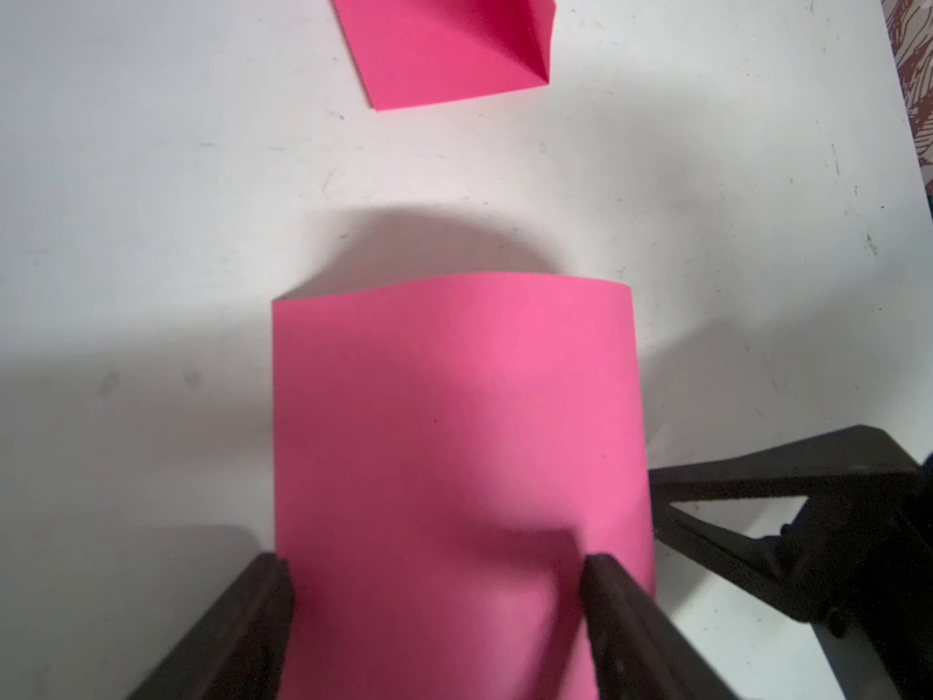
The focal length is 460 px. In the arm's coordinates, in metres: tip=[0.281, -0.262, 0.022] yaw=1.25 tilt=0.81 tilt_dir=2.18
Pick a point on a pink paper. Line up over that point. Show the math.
Pink paper: at (464, 468)
Going straight down, the gripper lands at: (435, 573)
Offset right in the image ≈ -0.003 m
Offset up in the image ≈ 0.022 m
Image right, in the arm's axes = (cos(yaw), sin(yaw)) = (cos(1.25), sin(1.25)) = (0.315, 0.949)
Image up, in the arm's axes = (-sin(yaw), cos(yaw)) = (-0.949, 0.315)
Move = offset right × image right + offset up × image up = -0.003 × (0.315, 0.949) + 0.022 × (-0.949, 0.315) = (-0.022, 0.004) m
Target = tip + move = (0.281, -0.262) + (-0.022, 0.004) = (0.259, -0.258) m
Distance to move = √((-0.022)² + 0.004²) = 0.022 m
Lined up before the move (within 0.02 m)? 0.022 ≥ 0.02, so no
